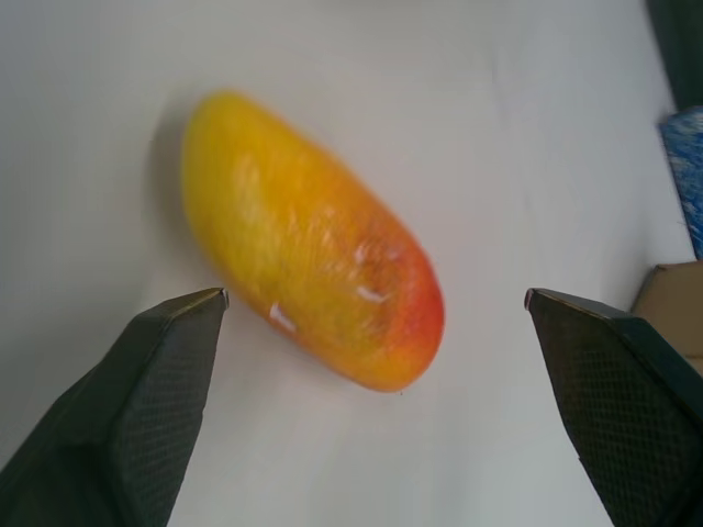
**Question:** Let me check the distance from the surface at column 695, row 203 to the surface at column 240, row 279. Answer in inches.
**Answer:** 21.8 in

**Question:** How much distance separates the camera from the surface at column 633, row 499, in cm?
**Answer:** 6.6 cm

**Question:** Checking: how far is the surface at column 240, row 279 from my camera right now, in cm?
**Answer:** 11.8 cm

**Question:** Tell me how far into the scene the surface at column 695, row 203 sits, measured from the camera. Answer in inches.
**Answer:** 18.7 in

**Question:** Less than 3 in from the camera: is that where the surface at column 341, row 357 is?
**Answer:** no

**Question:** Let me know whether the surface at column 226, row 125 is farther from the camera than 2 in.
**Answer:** yes

